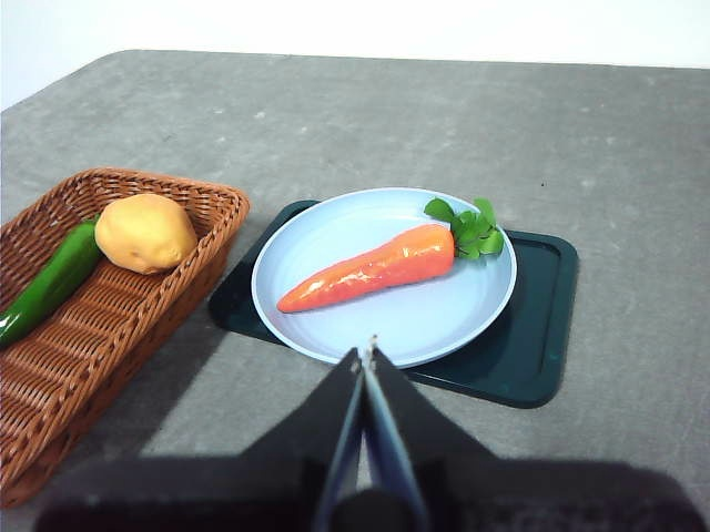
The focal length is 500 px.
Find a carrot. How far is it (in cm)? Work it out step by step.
Location: (417, 255)
Edges: (294, 287), (454, 243)
Span in pixels = √((454 − 294)² + (287 − 243)²) = 166 px
Real span ≈ 12.3 cm
Distance from the camera = focal length × real span / span in pixels = 500 × 12.3 / 166 = 37.0 cm
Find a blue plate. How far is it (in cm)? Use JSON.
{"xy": [425, 320], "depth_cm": 36.0}
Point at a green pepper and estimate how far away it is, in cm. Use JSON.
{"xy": [72, 263], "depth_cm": 40.5}
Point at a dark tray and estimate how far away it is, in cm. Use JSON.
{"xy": [511, 366], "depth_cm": 32.8}
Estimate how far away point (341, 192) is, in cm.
51.2
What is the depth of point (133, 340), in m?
0.31
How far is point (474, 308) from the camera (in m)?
0.36
